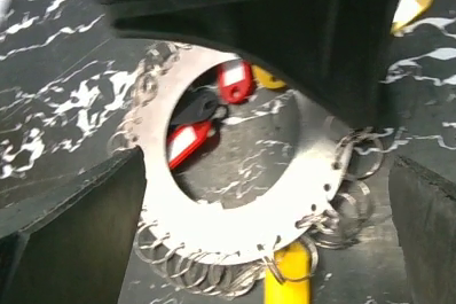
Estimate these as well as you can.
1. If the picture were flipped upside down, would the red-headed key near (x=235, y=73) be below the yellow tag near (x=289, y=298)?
Yes.
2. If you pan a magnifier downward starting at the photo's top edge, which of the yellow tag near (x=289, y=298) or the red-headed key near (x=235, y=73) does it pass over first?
The red-headed key.
